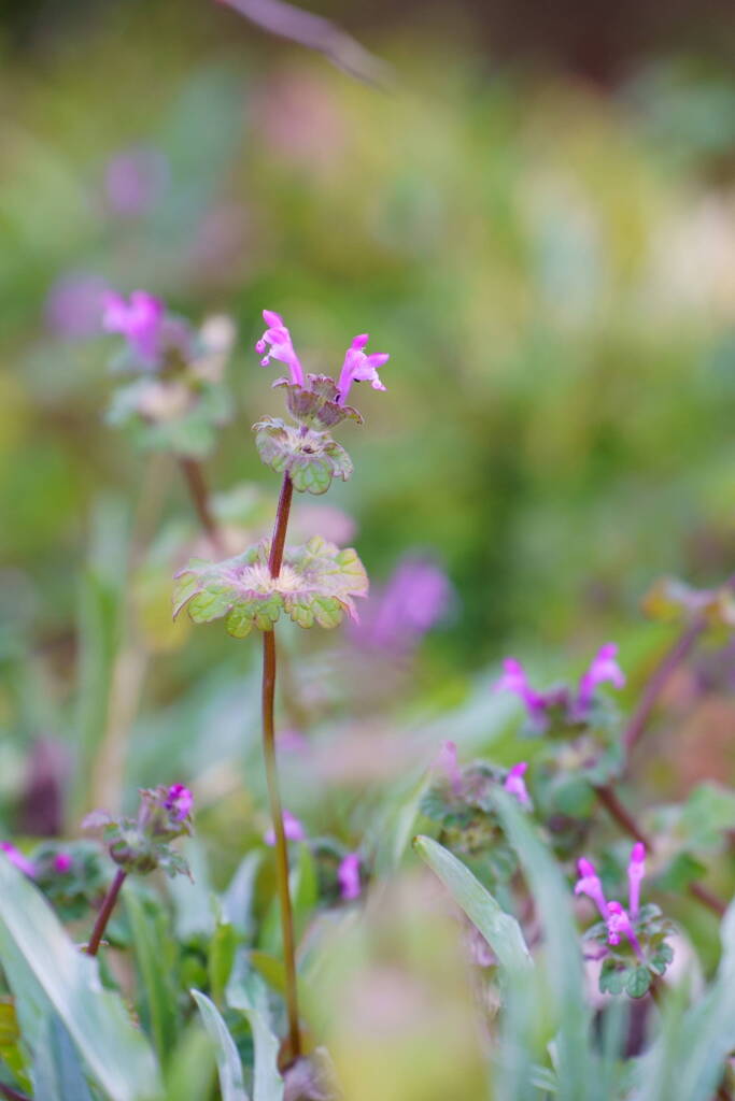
**Question:** how far away is the flower stalk @ column 276, row 786 from the camera in this shot
Use a full sentence.
**Answer:** The z-distance from the camera to the flower stalk @ column 276, row 786 is 28.8 centimetres.

**Question:** Looking at the reddish stem @ column 104, row 913, how wide is it? Use a full sentence.
**Answer:** The real width of the reddish stem @ column 104, row 913 is roughly 0.2 centimetres.

**Question:** Let me check the distance from the flower cluster @ column 626, row 930 to the flower stalk @ column 276, row 786. Use a full sentence.
**Answer:** In the real scene, the flower cluster @ column 626, row 930 and the flower stalk @ column 276, row 786 are separated by 6.1 centimetres, point to point.

